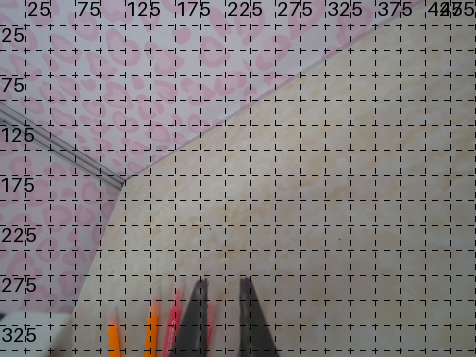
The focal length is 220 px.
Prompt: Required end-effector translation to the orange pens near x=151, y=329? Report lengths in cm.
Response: 10.0 cm left, 26.3 cm down and 13.4 cm forward

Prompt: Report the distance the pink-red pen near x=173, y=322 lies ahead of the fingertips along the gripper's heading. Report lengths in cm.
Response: 12.7 cm

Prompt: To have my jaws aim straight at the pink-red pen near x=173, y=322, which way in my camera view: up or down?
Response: down

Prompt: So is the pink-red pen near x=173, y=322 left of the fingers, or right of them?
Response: left

